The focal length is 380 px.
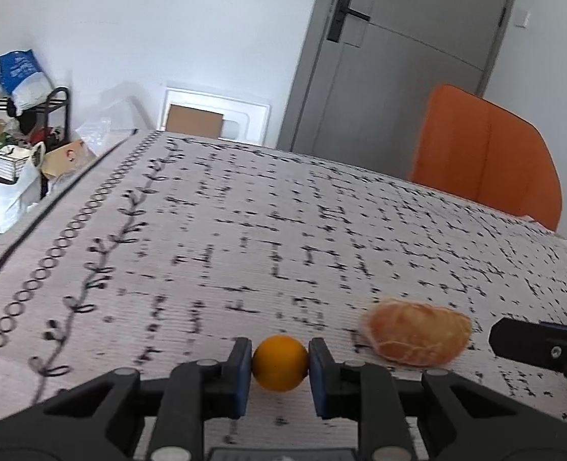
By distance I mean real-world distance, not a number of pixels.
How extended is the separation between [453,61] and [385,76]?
0.351m

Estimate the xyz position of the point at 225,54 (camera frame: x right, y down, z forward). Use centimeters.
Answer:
(-24.6, -75.6, 147.5)

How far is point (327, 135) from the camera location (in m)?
1.660

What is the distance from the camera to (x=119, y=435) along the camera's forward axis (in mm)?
68

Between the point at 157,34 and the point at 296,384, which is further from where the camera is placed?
the point at 157,34

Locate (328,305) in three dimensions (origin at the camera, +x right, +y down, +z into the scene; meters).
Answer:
(0.027, 0.045, 0.223)

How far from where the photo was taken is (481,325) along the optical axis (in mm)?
249

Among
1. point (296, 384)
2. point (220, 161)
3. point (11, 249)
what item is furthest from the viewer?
point (220, 161)

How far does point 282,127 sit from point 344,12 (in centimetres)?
58.5

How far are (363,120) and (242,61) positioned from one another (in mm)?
592

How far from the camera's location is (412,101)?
1591 millimetres

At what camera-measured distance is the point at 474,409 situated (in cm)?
7.7

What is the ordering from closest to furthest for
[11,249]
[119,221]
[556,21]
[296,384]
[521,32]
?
1. [296,384]
2. [11,249]
3. [119,221]
4. [556,21]
5. [521,32]

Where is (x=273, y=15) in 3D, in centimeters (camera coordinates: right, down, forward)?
(-4.0, -90.4, 140.0)

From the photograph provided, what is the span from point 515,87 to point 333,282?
1.599 meters

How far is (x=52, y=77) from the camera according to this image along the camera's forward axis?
4.701 feet

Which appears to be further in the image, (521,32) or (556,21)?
(521,32)

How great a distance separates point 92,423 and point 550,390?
0.913ft

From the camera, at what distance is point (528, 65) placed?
1243 mm

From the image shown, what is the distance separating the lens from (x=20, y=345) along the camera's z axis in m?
0.141

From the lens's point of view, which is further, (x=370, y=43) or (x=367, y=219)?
(x=370, y=43)

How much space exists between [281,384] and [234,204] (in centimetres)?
20.3

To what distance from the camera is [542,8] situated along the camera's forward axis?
43.96 inches
